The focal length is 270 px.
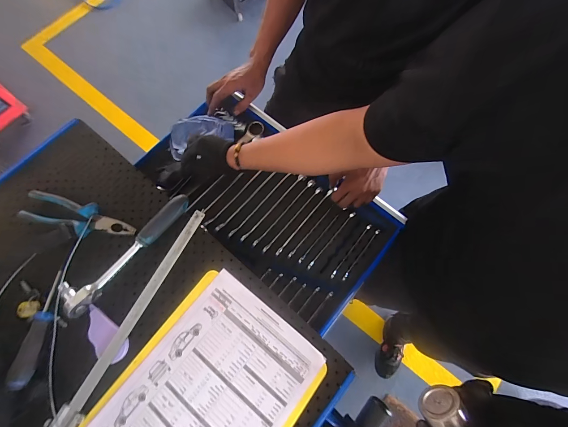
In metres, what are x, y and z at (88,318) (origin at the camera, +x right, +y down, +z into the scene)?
(-0.302, 0.163, 0.419)

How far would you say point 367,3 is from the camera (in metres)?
0.420

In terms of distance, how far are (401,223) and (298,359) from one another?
368 mm

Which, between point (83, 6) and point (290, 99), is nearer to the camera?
point (290, 99)

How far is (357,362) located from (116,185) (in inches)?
49.52

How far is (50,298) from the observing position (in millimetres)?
424

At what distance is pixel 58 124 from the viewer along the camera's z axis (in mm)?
1793

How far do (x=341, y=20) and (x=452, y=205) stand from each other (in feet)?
1.307

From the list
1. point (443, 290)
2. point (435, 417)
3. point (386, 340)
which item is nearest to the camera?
point (435, 417)

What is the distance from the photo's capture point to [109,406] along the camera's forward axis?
0.389 m

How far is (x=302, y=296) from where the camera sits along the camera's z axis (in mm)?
593

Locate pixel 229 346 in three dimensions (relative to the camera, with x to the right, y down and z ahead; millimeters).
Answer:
(-82, 200, 409)

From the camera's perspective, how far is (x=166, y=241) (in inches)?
18.05

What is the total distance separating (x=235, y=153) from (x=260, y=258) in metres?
0.234

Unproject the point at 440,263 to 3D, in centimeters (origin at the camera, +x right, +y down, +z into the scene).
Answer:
(33.3, 10.7, 57.8)

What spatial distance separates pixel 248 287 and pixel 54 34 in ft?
8.346

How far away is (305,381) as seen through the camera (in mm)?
396

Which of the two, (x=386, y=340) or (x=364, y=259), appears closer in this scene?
(x=364, y=259)

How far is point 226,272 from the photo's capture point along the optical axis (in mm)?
446

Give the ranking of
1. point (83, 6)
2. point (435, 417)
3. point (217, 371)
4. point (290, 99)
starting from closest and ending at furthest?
point (435, 417)
point (217, 371)
point (290, 99)
point (83, 6)

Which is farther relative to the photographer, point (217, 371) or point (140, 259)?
point (140, 259)

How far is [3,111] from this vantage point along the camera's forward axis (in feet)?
5.058

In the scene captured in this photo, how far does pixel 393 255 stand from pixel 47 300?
648mm
